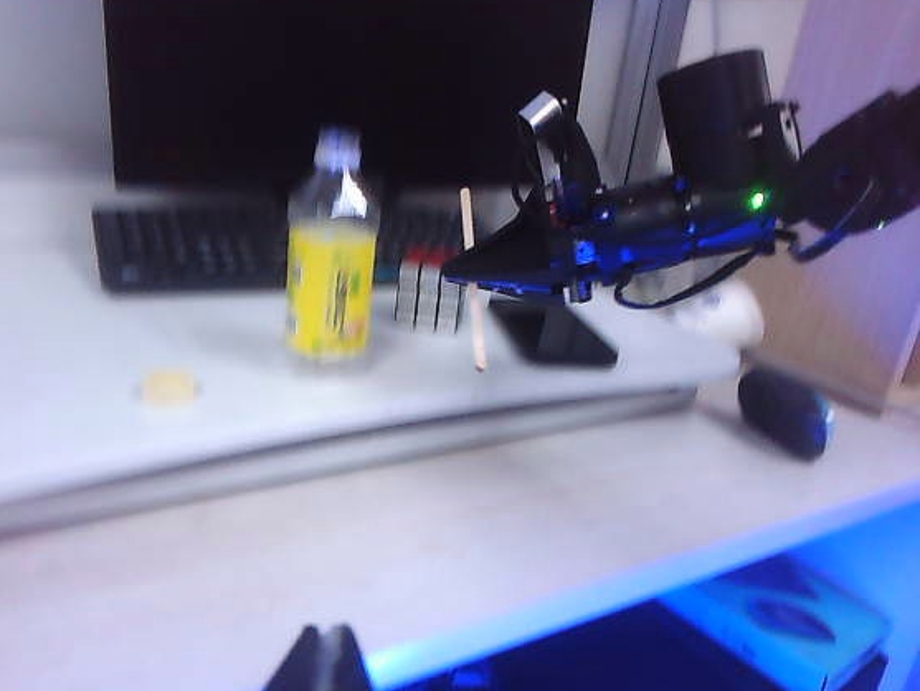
Q: Along the direction of approach, how far does the bottle located at (334,215) lie ahead of the tips (metres)? Just the number.
A: 0.430
